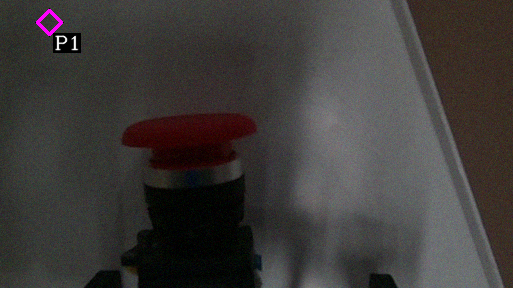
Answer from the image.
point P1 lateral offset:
71 millimeters left
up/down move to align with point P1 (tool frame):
97 millimeters up
